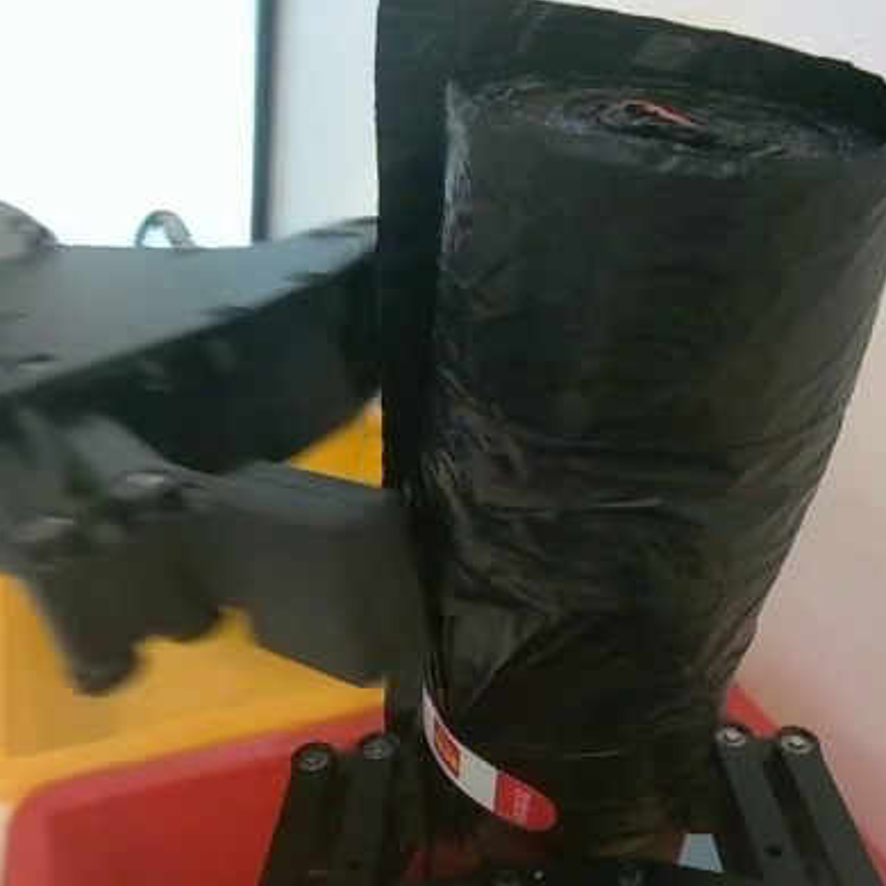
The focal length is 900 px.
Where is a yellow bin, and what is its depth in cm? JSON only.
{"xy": [26, 744], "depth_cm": 26.8}
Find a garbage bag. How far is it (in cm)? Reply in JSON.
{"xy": [641, 216], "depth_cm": 7.3}
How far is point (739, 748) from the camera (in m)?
0.14
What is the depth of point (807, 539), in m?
0.34
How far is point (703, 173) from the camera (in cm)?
7.0
